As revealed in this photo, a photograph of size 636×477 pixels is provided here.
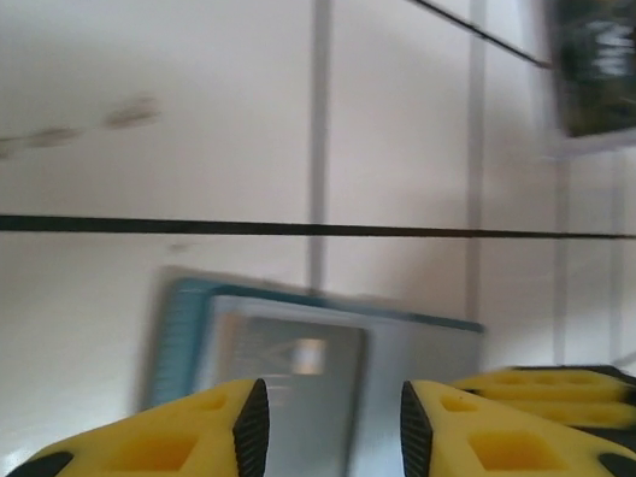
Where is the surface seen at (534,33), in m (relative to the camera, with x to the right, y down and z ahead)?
(0.125, -0.119, 0.268)

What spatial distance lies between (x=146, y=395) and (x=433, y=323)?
0.13 m

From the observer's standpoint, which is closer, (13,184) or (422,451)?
(422,451)

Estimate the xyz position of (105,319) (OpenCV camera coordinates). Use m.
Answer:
(-0.055, 0.021, 0.125)

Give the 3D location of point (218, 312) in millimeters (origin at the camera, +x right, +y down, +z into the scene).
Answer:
(-30, 22, 145)

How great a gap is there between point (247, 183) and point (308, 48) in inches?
2.14

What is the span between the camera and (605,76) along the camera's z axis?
26.0cm

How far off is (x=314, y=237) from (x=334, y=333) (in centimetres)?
3.6

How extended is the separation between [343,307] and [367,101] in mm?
80

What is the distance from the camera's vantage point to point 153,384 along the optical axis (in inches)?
5.20

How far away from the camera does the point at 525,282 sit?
0.27m

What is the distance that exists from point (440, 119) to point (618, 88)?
0.411ft

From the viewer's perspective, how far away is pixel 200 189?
0.462 ft

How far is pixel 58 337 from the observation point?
0.12 meters

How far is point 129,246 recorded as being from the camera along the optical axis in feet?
0.42

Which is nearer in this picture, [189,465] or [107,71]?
[189,465]

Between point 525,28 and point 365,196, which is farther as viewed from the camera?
point 525,28

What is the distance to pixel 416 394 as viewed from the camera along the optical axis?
0.08 m

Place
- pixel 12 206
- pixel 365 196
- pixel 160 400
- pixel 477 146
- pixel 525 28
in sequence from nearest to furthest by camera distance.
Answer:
pixel 12 206
pixel 160 400
pixel 365 196
pixel 477 146
pixel 525 28

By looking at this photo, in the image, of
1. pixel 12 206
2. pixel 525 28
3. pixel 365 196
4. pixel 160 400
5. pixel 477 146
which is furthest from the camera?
pixel 525 28

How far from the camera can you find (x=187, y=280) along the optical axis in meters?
0.14

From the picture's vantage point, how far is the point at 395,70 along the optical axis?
194 millimetres

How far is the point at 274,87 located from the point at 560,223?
0.22 metres
